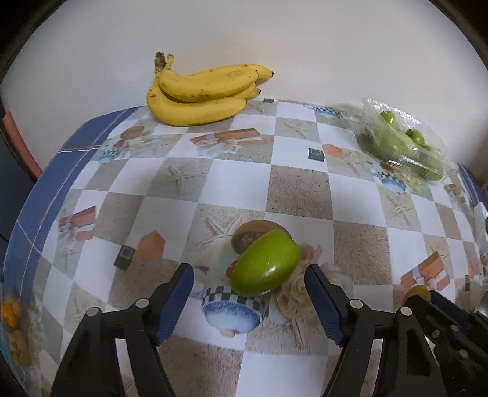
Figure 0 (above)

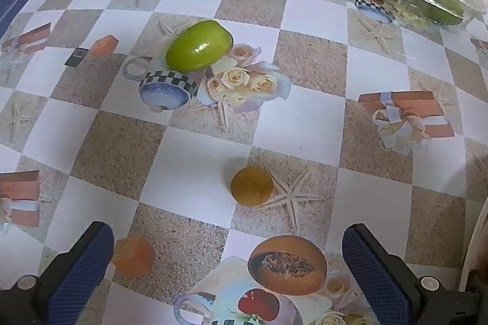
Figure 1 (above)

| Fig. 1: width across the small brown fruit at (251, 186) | 2.8 cm |
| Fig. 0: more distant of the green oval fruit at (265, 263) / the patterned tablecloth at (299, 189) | the patterned tablecloth |
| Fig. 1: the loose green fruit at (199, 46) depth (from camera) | 20.4 cm |
